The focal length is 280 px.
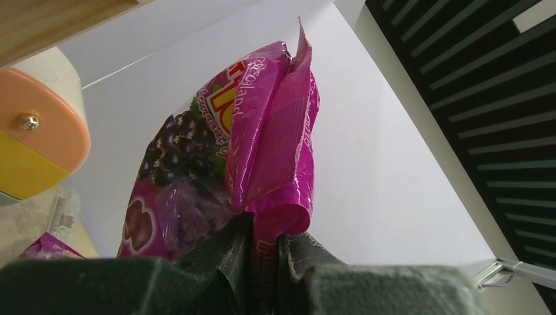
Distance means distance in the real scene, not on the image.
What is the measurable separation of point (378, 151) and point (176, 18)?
670 millimetres

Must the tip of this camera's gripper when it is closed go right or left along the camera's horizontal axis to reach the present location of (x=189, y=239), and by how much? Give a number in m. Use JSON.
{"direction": "left", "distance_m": 0.037}

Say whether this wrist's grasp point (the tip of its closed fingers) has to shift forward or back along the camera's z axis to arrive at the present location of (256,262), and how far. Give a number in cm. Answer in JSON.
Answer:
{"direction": "back", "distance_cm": 5.7}

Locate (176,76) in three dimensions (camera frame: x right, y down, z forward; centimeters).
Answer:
(-30.4, -24.0, 80.2)

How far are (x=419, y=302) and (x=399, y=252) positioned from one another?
0.84 metres

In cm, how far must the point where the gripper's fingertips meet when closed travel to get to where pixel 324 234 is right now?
65.7

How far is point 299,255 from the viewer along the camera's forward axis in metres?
0.08

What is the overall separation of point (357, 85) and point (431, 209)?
418mm

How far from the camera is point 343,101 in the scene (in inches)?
32.45

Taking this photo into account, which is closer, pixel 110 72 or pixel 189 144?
pixel 189 144

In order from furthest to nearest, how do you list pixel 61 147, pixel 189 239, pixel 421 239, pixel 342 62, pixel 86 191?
pixel 342 62 > pixel 421 239 > pixel 86 191 > pixel 61 147 > pixel 189 239

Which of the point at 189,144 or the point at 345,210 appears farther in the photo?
the point at 345,210

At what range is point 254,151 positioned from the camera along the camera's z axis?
0.10m

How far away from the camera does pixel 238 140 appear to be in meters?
0.11

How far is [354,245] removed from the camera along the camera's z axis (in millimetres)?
772

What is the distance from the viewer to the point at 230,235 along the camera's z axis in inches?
3.75

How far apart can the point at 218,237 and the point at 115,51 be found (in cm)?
81.7

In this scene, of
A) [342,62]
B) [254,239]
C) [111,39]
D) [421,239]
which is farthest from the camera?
[342,62]

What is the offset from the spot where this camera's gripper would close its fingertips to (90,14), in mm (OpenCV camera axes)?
(-174, -162, 115)

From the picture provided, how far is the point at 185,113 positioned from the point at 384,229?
744mm

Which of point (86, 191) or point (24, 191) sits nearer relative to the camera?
point (24, 191)

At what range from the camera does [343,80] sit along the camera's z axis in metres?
0.83

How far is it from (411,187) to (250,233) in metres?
0.80

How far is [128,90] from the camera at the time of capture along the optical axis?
2.578 ft

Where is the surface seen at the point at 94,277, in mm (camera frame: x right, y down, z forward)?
(-21, 13, 32)

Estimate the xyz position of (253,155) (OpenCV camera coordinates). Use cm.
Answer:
(-1.1, -0.2, 10.3)

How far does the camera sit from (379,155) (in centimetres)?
81.0
